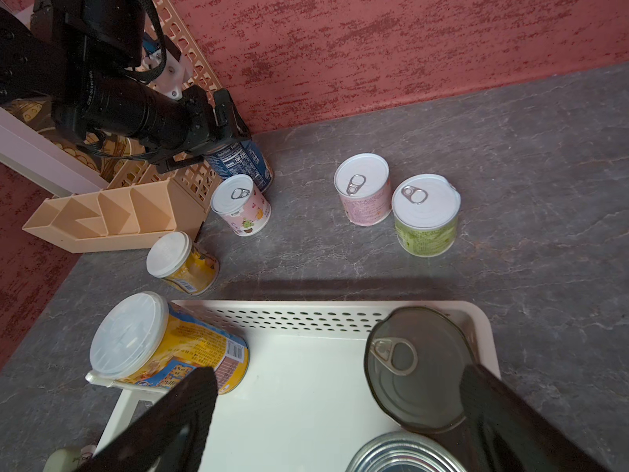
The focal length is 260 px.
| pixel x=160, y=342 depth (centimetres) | 23.2 |
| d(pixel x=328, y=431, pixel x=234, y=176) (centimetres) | 36.0 |
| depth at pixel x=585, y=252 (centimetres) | 26.4 |
